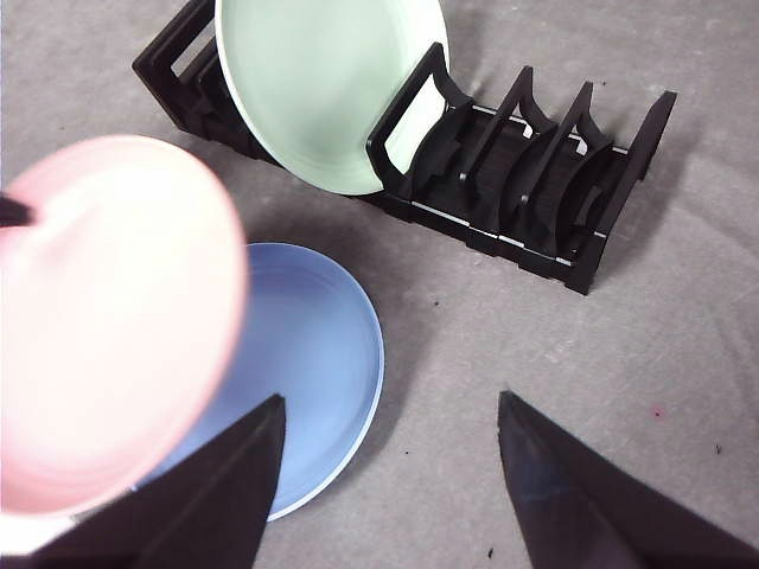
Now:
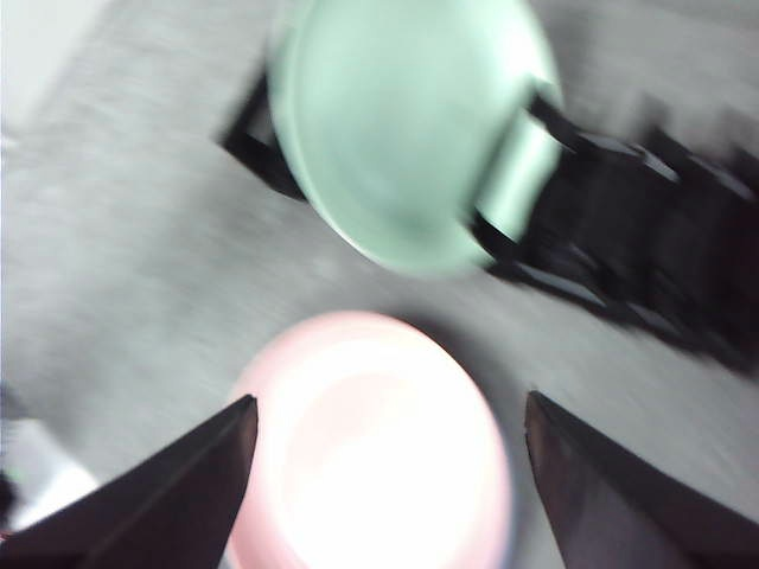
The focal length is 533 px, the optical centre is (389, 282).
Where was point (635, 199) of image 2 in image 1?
[507, 154]
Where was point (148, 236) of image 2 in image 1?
[38, 163]
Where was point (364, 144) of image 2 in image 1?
[284, 68]
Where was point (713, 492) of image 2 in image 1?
[552, 381]
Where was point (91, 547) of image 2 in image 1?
on the gripper
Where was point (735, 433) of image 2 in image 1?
[571, 336]
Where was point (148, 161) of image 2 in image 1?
[46, 93]
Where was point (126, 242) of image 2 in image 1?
[11, 168]
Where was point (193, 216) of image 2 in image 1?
hidden
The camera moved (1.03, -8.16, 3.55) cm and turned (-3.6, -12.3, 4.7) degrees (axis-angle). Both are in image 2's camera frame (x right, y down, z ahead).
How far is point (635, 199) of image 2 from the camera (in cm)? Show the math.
In image 1: (507, 154)
Lens distortion: small
Without the rotation = (507, 154) rotated by (3.6, 12.3, -4.7) degrees = (625, 92)
Disparity in y = 92 - 199 = -107 px
Pixels from centre = 92 - 282 = -190 px
Depth = (focal length * move down - pixels from centre * move ahead) / disparity = (533 * (-8.16) - (-190) * 3.55) / (-107) = (-4349.28 - (-674.5)) / (-107) = -3674.78 / (-107) = 34.3 cm
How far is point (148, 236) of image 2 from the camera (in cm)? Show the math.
In image 1: (38, 163)
Lens distortion: small
Without the rotation = (38, 163) rotated by (3.6, 12.3, -4.7) degrees = (172, 164)
Disparity in y = 164 - 236 = -72 px
Pixels from centre = 164 - 282 = -118 px
Depth = (focal length * move down - pixels from centre * move ahead) / disparity = (533 * (-8.16) - (-118) * 3.55) / (-72) = (-4349.28 - (-418.9)) / (-72) = -3930.38 / (-72) = 54.6 cm
